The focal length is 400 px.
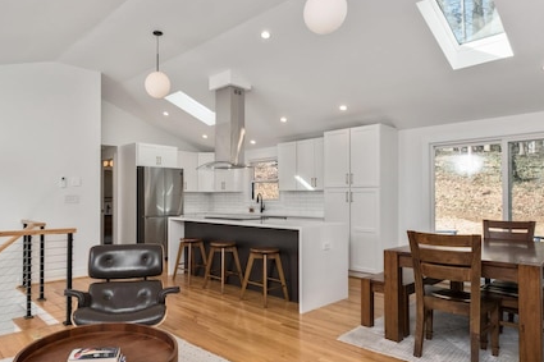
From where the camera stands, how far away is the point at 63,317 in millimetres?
3697

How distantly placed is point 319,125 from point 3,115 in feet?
15.0

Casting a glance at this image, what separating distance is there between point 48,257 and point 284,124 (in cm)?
417

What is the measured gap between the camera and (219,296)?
463cm

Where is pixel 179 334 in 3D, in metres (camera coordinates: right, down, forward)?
(-0.81, 1.35, 3.34)

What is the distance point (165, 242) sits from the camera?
6.99 m

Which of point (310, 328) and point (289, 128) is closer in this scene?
point (310, 328)

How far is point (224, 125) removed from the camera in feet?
18.0

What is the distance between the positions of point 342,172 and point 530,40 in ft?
8.95

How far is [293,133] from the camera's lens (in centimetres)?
698

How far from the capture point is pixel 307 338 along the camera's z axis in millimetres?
3368

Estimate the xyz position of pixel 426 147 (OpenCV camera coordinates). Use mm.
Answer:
(2130, -451, 5989)

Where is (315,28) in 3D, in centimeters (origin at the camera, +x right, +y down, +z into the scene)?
(25, -95, 262)

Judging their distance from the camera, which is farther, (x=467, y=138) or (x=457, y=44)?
(x=467, y=138)

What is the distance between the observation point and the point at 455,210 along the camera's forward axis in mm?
5800

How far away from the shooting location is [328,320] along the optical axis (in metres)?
3.88

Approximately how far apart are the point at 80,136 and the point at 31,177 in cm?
92

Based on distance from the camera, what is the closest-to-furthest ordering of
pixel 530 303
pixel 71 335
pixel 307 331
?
1. pixel 71 335
2. pixel 530 303
3. pixel 307 331

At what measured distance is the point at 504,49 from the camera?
4366mm

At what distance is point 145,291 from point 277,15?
306cm

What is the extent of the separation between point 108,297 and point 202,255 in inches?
91.1

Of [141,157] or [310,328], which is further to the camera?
[141,157]

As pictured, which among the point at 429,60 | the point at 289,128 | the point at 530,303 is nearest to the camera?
the point at 530,303
